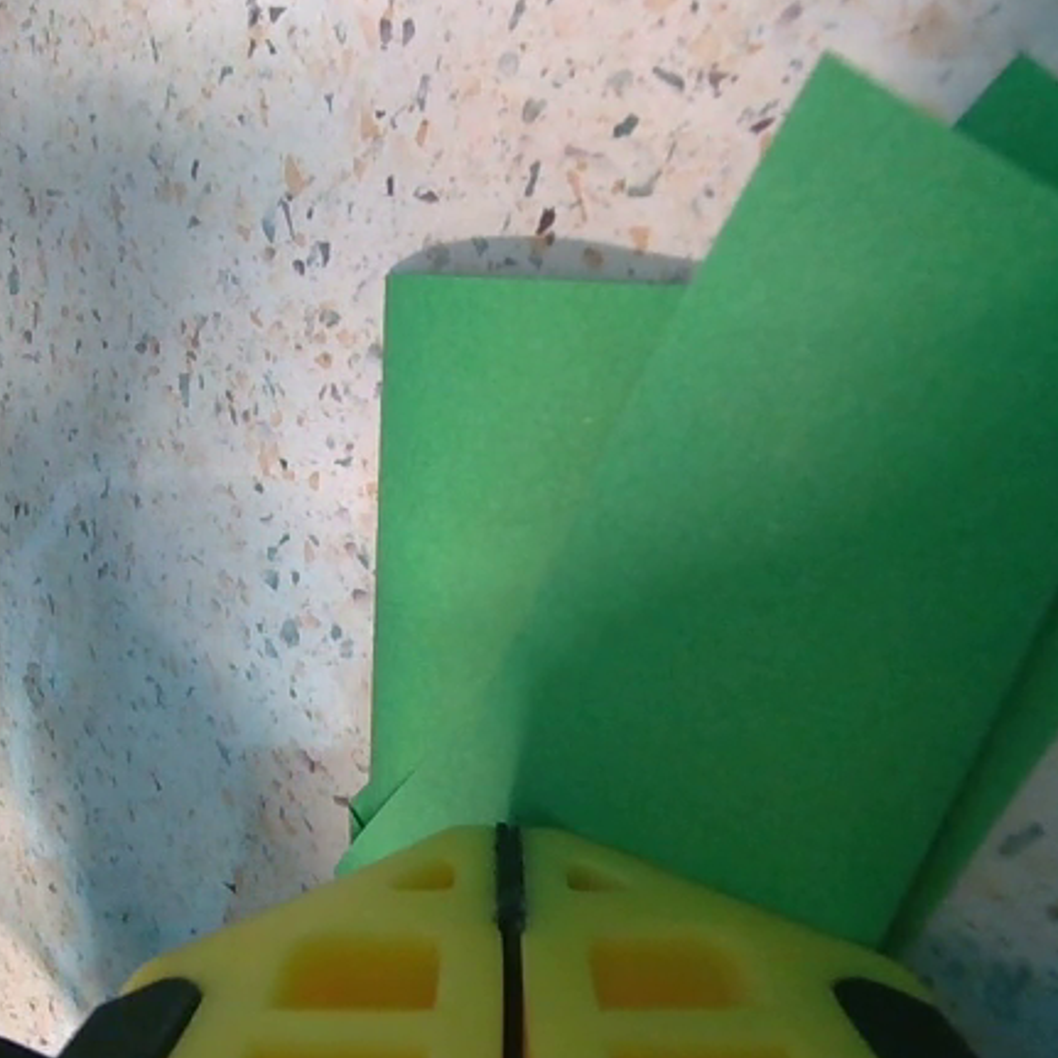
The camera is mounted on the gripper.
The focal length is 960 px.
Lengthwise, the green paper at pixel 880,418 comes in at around 0.06 m.
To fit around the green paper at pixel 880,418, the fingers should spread 0.03 m.
